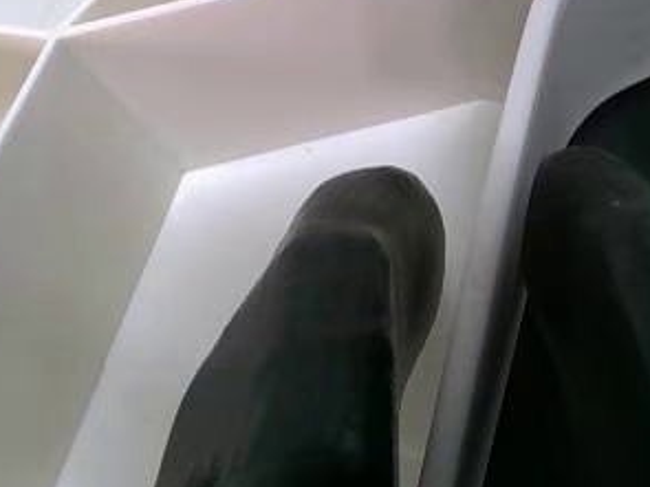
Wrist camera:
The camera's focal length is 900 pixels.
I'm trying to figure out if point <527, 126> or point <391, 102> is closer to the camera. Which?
point <527, 126>
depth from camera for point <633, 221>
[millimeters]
72
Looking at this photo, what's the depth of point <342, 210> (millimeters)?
80
